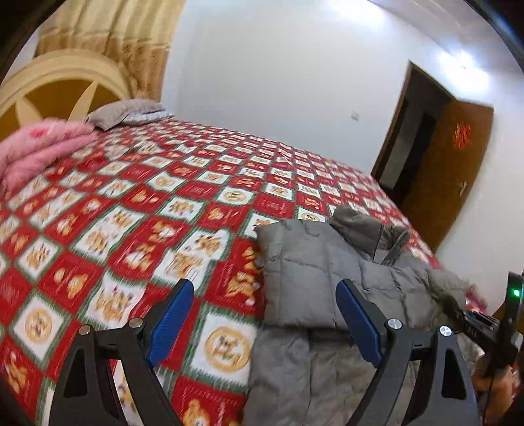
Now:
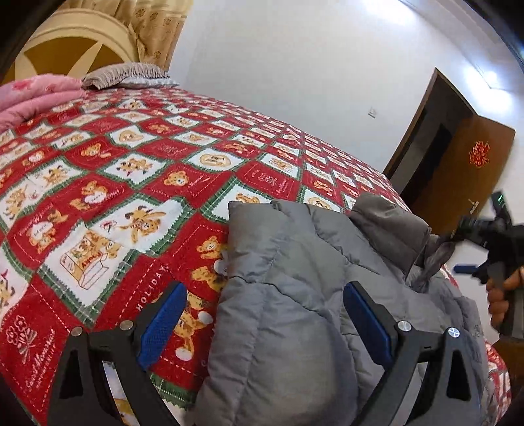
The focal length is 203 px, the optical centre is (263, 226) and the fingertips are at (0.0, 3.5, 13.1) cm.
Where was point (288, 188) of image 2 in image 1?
[287, 210]
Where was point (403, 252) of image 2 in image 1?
[367, 242]
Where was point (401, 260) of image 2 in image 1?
[367, 248]
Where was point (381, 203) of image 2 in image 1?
[349, 211]
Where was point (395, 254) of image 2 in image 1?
[363, 244]
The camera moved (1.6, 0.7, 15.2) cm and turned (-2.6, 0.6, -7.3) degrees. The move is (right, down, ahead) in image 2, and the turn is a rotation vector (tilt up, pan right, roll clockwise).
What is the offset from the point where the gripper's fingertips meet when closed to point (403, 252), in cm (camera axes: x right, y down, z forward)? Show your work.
Match in image 1: (367, 242)
Lens distortion: too large to triangulate
Depth ~ 21.8 cm
Right of the camera ~ 18.3 cm
Down from the camera ~ 3.5 cm
Offset = (right, down, depth) - fingertips = (18.3, 3.5, 21.8) - (0.0, 3.5, 13.1) = (18.3, 0.0, 8.7) cm
Would the fingertips close on that exact spot? no
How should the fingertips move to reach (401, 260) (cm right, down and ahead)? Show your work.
Match in image 1: (367, 248)
Lens distortion: too large to triangulate
Depth ~ 22.0 cm
Right of the camera ~ 18.2 cm
Down from the camera ~ 4.6 cm
Offset = (right, down, depth) - fingertips = (18.2, 4.6, 22.0) - (0.0, 3.5, 13.1) = (18.2, 1.1, 8.9) cm
Would the fingertips close on that exact spot? no
